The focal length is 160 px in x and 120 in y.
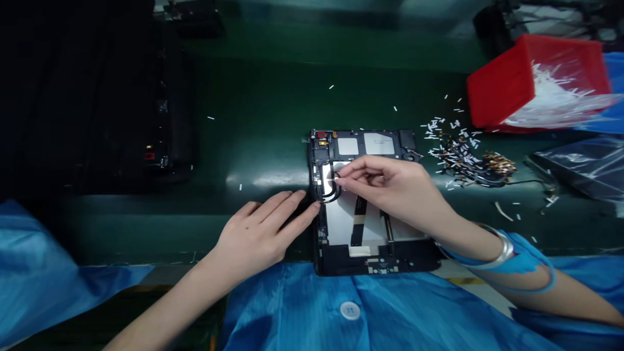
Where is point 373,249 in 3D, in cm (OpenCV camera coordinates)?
(7.3, 12.1, 20.5)

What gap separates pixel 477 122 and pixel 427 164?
0.367 feet

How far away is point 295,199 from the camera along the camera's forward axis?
0.176 meters

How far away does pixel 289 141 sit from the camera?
0.247 metres

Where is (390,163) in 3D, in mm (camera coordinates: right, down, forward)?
(73, -15, 159)

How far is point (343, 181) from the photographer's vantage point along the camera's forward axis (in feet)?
0.605

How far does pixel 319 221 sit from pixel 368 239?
0.070m

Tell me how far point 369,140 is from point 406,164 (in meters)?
0.091

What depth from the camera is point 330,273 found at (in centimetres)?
18.9

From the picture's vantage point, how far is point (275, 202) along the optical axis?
164 millimetres

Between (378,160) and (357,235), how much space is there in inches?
5.00

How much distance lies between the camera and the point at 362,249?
203mm

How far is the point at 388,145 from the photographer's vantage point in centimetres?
23.3

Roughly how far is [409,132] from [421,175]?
5.02 inches

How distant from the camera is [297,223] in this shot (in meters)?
0.162

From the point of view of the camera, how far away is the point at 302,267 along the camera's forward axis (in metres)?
0.239

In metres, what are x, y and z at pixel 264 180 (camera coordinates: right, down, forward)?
(-0.066, 0.010, 0.209)

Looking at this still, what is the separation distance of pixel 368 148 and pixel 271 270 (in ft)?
0.975
